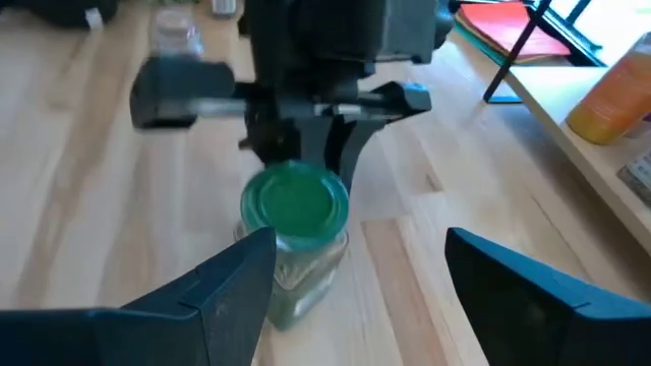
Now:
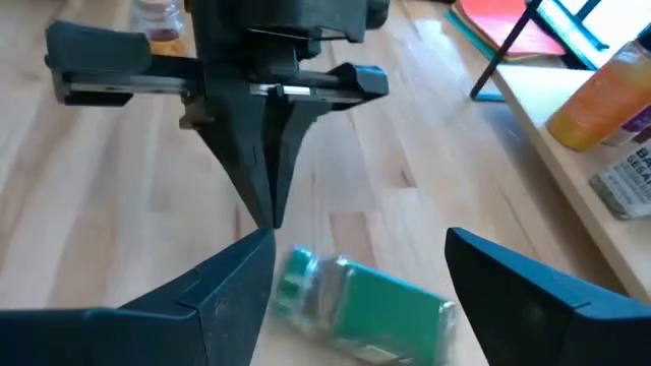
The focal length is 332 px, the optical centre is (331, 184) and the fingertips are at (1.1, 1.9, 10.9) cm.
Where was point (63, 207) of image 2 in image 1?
[101, 229]
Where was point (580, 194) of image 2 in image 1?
[609, 187]
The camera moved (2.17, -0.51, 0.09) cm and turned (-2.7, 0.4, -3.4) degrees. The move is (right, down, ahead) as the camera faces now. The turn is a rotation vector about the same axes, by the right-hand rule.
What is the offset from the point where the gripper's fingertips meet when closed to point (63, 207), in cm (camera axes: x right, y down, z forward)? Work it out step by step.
In image 1: (101, 229)
Lens distortion: small
With the camera's turn undone = (101, 229) rotated by (2.7, -0.4, 3.4) degrees = (97, 200)
Disparity in x = 97 − 63 = 34 px
Pixels from centre = 97 − 331 = -234 px
Depth = (focal length × move right − pixels from centre × move ahead) ÷ disparity = (332 × 2.17 − (-234) × 0.09) ÷ 34 = (720.44 − (-21.06)) ÷ 34 = 741.5 ÷ 34 = 21.8 cm
Right of the camera ≈ -17.9 cm
Down from the camera ≈ 1.5 cm
From the fingertips = (right, down, depth) − fingertips = (-17.9, 1.5, 21.8) − (1.1, 1.9, 10.9) = (-19.0, -0.4, 10.9) cm
Is that point where the fingertips would close? no
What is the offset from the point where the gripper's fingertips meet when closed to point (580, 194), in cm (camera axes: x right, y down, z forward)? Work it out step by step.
In image 1: (609, 187)
Lens distortion: small
With the camera's turn undone = (609, 187) rotated by (2.7, -0.4, 3.4) degrees = (605, 188)
Disparity in x = 605 − 580 = 25 px
Pixels from centre = 605 − 331 = 274 px
Depth = (focal length × move right − pixels from centre × move ahead) ÷ disparity = (332 × 2.17 − 274 × 0.09) ÷ 25 = (720.44 − 24.66) ÷ 25 = 695.78 ÷ 25 = 27.8 cm
Right of the camera ≈ 21.1 cm
Down from the camera ≈ 0.8 cm
From the fingertips = (right, down, depth) − fingertips = (21.1, 0.8, 27.8) − (1.1, 1.9, 10.9) = (20.0, -1.1, 16.9) cm
Is that point where the fingertips would close? no
